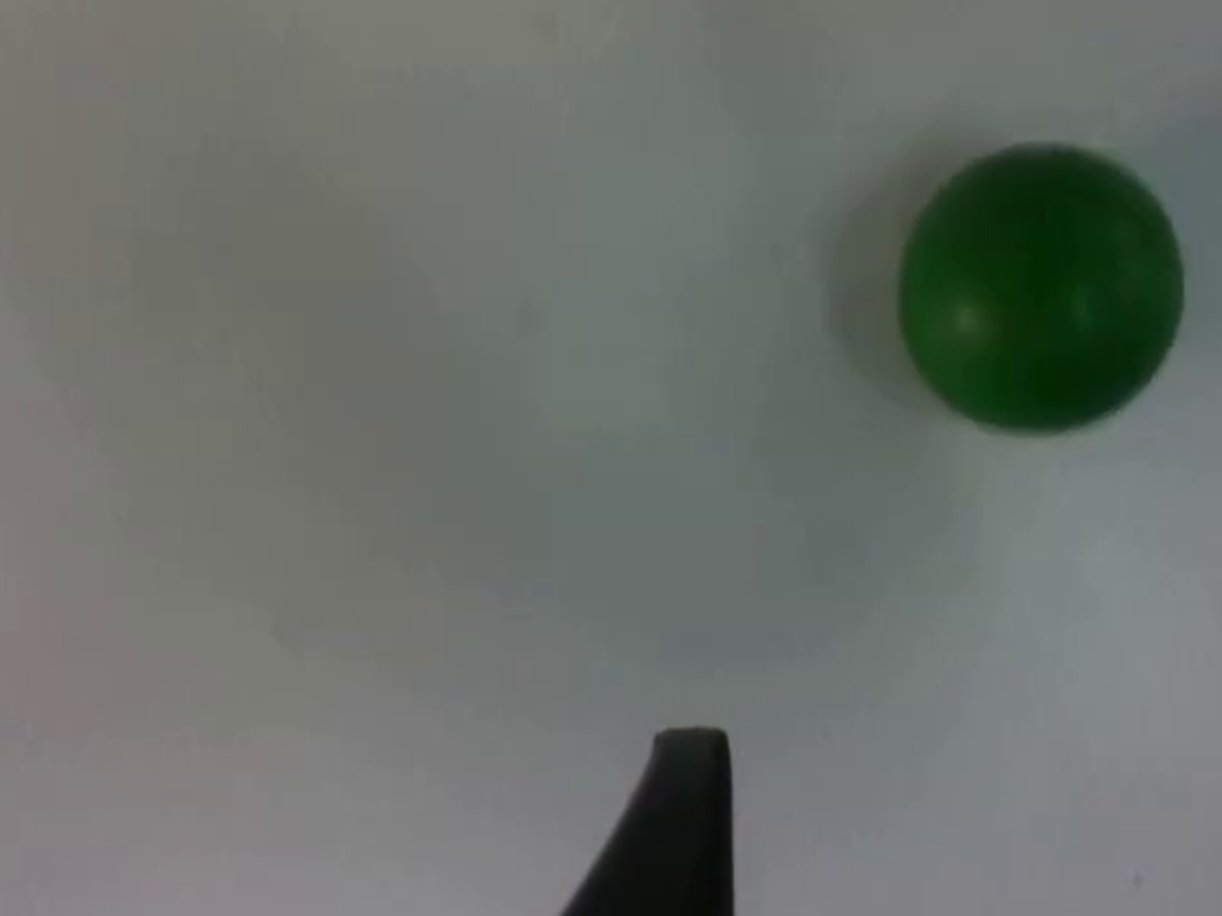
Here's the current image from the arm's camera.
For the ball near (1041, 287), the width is 4cm.
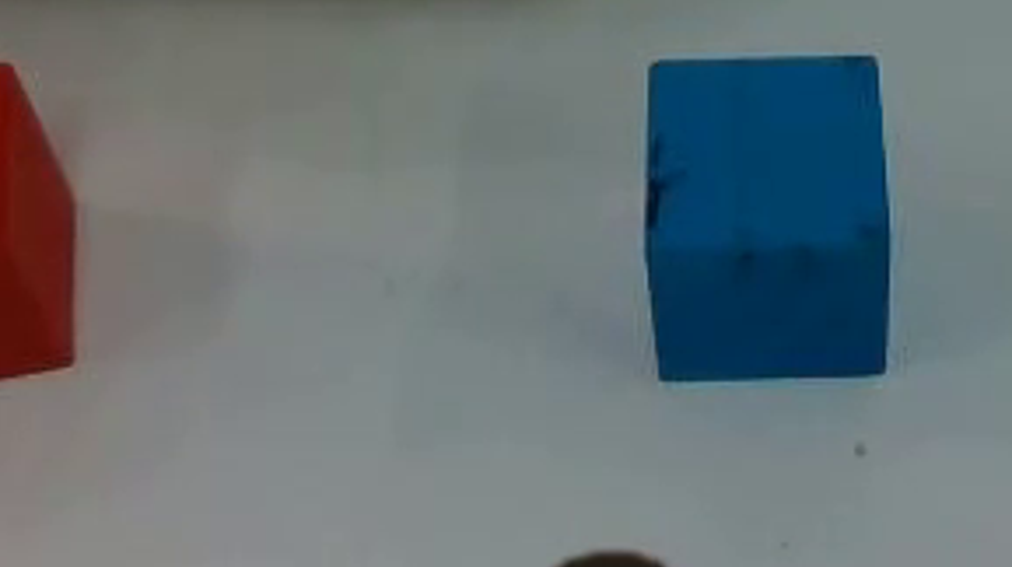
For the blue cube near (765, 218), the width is 5cm.
